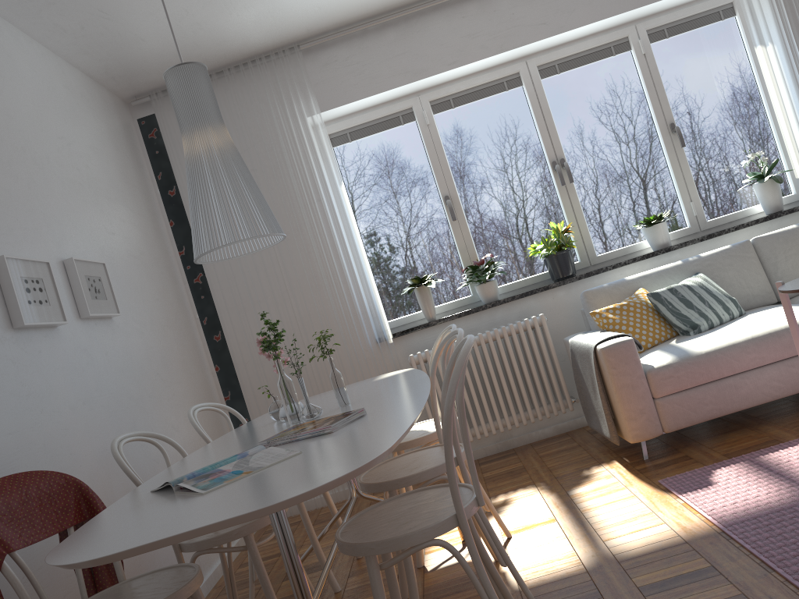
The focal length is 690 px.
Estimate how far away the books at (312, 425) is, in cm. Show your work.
Endpoints: (261, 442), (363, 416)
Actual size ≈ 31.5 cm
Size in the image = √((363 - 261)² + (442 - 416)²) = 105 px
Distance from the camera = focal length × actual size / size in the image = 690 × 31.5 / 105 = 207.0 cm
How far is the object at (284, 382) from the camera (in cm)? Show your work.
Endpoints: (263, 337), (291, 423)
Actual size ≈ 35.1 cm
Size in the image = √((291 - 263)² + (423 - 337)²) = 90 px
Distance from the camera = focal length × actual size / size in the image = 690 × 35.1 / 90 = 269.1 cm
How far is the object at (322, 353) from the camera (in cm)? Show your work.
Endpoints: (328, 329), (341, 407)
Actual size ≈ 29.3 cm
Size in the image = √((341 - 328)² + (407 - 329)²) = 79 px
Distance from the camera = focal length × actual size / size in the image = 690 × 29.3 / 79 = 255.9 cm
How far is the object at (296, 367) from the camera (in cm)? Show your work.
Endpoints: (286, 345), (317, 418)
Actual size ≈ 27.5 cm
Size in the image = √((317 - 286)² + (418 - 345)²) = 79 px
Distance from the camera = focal length × actual size / size in the image = 690 × 27.5 / 79 = 240.2 cm
